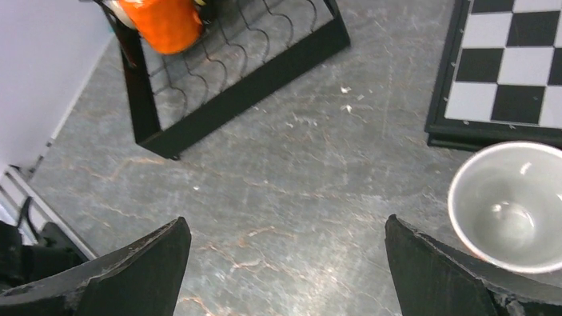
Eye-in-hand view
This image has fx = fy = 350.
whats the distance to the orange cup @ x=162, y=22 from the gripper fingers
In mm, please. 429 millimeters.
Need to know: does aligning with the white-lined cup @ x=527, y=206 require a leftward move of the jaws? No.
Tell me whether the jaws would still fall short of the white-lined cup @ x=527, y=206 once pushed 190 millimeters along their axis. No.
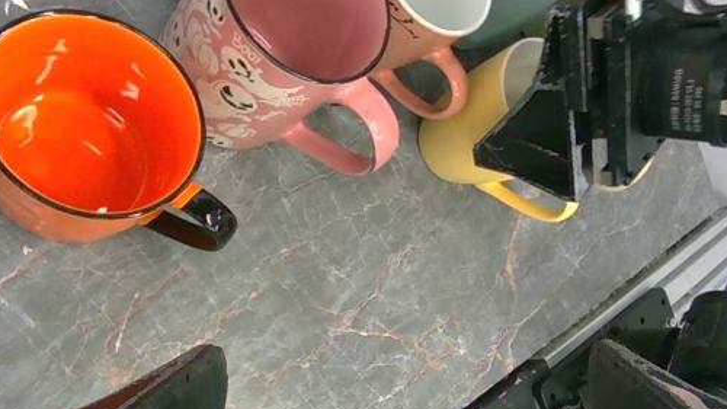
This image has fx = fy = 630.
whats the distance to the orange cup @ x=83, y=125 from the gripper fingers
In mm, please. 251 millimeters.
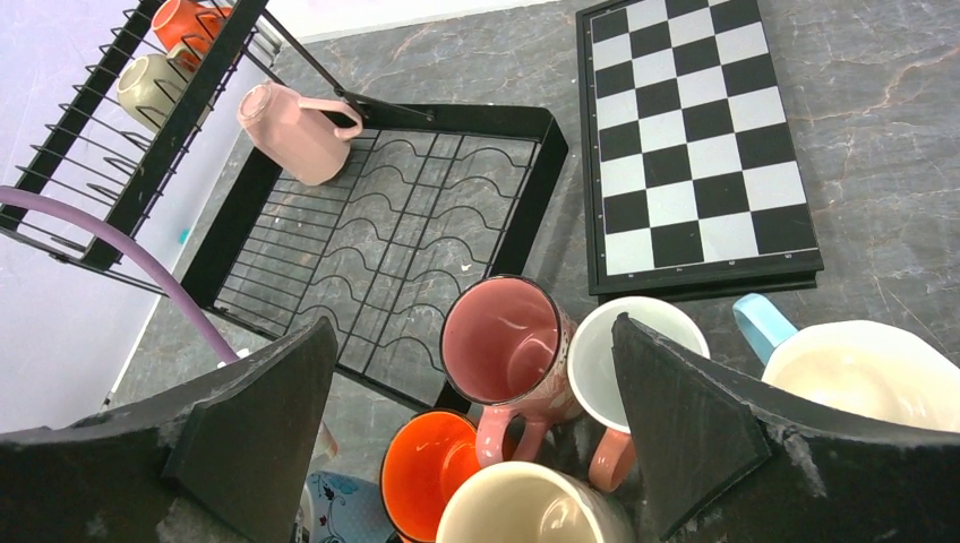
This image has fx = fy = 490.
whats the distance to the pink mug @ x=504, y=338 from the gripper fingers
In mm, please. 252 millimeters.
